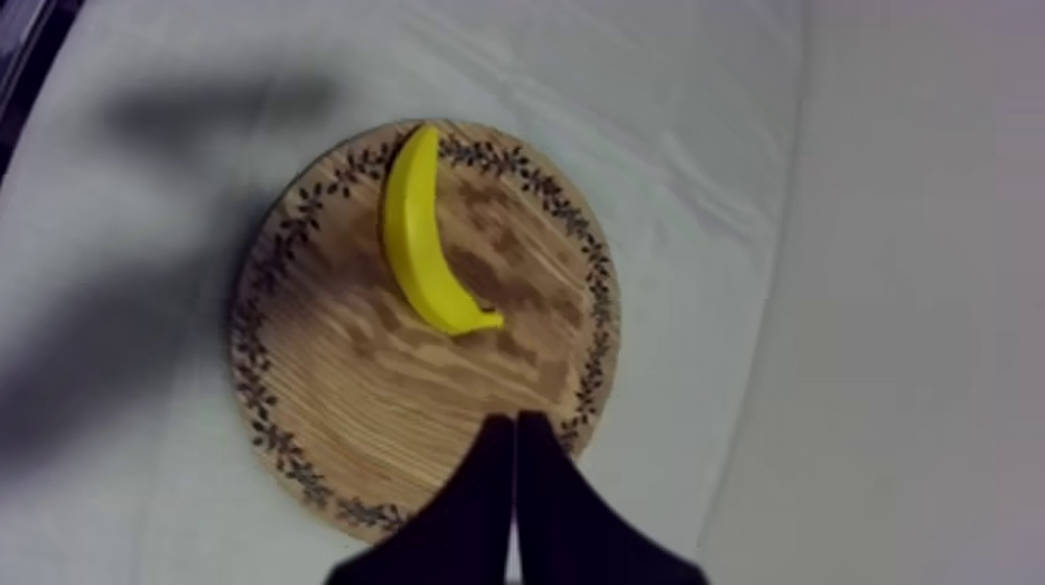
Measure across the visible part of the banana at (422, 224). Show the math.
Actual size: about 12.1 cm
Edge pixels: (398, 154), (461, 333)
Size in the image = sqrt((461 - 398)^2 + (333 - 154)^2) = 190 px
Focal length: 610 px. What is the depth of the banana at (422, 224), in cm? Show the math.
Depth = focal length * actual size / size in the image = 610 * 12.1 / 190 = 38.8 cm
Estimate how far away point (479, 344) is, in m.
0.429
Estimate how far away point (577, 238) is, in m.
0.462
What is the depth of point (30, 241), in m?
0.253
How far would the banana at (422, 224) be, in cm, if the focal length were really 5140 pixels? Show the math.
Depth = focal length * actual size / size in the image = 5140 * 12.1 / 190 = 327.3 cm
